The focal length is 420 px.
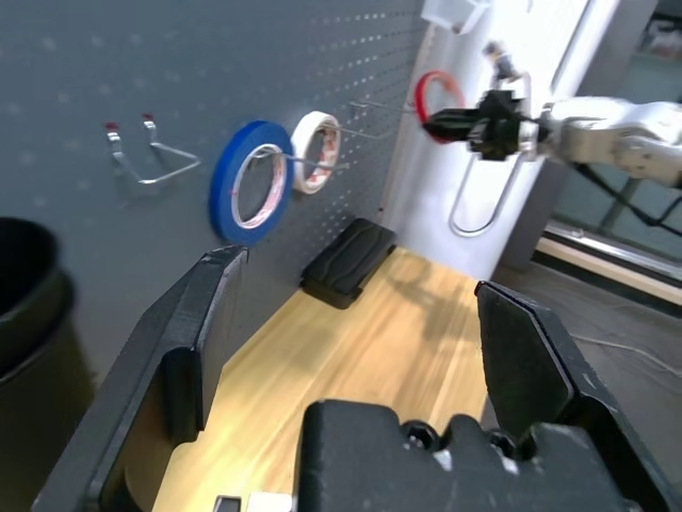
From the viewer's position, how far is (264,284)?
1.580 feet

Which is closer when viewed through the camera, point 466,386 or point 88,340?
point 88,340

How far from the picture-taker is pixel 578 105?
43.6 cm

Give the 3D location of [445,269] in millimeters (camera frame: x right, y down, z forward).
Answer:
(184, 15, 712)

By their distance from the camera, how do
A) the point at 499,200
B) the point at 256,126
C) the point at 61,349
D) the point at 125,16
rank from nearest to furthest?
the point at 61,349, the point at 125,16, the point at 256,126, the point at 499,200

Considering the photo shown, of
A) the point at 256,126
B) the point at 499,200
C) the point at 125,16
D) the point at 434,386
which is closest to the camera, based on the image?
the point at 125,16

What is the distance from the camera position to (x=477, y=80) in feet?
2.61

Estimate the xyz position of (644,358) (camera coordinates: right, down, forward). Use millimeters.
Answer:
(1021, 327, 1384)

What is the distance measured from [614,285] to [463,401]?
1.58 meters

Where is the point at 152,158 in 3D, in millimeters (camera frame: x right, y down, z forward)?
(-123, -68, 280)

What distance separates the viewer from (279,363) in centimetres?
52.7

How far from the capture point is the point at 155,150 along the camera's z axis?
28.0cm

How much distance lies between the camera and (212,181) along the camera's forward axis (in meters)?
0.34

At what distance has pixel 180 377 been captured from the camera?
3.18 inches

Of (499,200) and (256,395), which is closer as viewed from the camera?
(256,395)

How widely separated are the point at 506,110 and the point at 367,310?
1.043ft

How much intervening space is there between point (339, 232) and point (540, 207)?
124.2 cm

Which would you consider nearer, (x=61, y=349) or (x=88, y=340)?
(x=61, y=349)

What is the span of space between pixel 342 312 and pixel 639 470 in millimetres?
543

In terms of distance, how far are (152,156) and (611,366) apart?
1.53 m

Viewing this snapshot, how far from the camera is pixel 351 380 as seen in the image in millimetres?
510

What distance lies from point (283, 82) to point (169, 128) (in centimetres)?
14.5

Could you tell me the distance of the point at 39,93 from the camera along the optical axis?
0.21 meters
